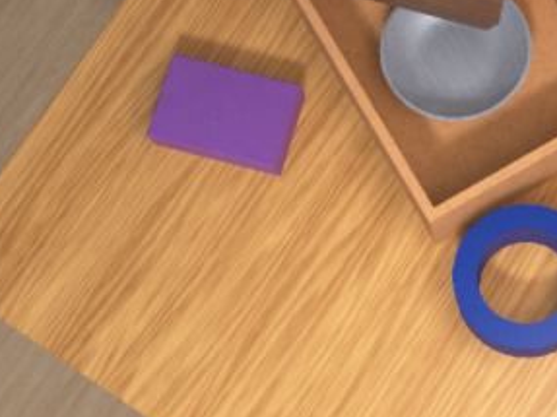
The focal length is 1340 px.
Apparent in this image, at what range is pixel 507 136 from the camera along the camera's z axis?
1104 mm

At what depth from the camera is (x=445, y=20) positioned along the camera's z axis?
113.5 centimetres

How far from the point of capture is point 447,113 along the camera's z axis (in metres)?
1.101

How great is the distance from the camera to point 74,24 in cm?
206.2

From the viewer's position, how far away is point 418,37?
1135mm

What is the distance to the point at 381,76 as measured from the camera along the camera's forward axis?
113.8cm

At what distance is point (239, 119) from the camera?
1123 mm
